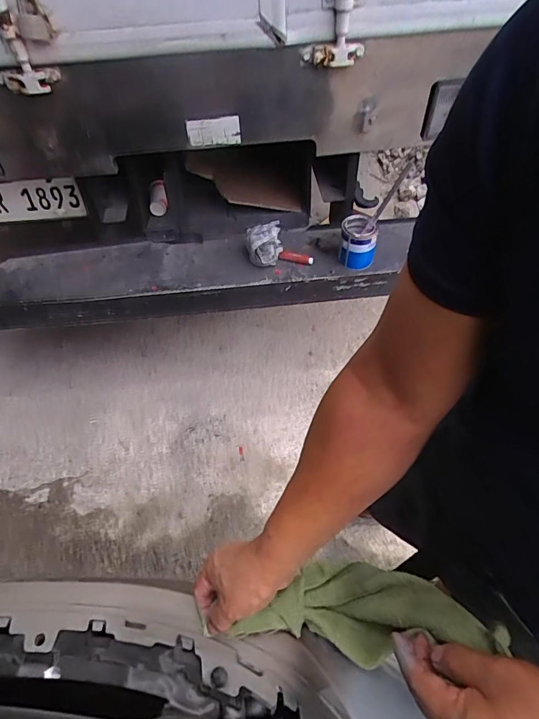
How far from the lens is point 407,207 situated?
193.0 centimetres

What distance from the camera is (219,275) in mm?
1202

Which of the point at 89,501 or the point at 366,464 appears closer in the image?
the point at 366,464

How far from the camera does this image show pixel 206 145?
1.033 metres

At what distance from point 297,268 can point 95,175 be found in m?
0.577

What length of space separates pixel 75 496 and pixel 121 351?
543 millimetres

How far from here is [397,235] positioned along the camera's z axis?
127.1cm

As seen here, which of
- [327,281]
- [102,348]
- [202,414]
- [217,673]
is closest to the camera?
[217,673]

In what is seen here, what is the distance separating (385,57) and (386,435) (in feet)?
3.069

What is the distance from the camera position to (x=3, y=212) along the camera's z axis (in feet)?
4.148

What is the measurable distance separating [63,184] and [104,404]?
0.711m

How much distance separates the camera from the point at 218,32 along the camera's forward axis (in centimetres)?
92.0

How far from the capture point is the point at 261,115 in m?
1.005

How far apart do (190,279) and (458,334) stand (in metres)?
0.986

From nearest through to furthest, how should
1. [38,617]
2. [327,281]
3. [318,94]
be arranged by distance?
[38,617] < [318,94] < [327,281]

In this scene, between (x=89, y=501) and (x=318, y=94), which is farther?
(x=89, y=501)

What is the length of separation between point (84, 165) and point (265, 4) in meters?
0.540

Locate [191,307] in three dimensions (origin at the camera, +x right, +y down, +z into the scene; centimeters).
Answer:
(-22.6, -15.2, 122.0)

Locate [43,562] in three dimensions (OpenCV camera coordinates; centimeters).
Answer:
(-63.9, 57.4, 118.5)

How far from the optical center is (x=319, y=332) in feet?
5.230

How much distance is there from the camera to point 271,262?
1.194m

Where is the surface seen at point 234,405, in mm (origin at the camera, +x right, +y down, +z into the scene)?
(-121, 159, 1452)

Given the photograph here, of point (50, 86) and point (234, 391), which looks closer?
point (50, 86)
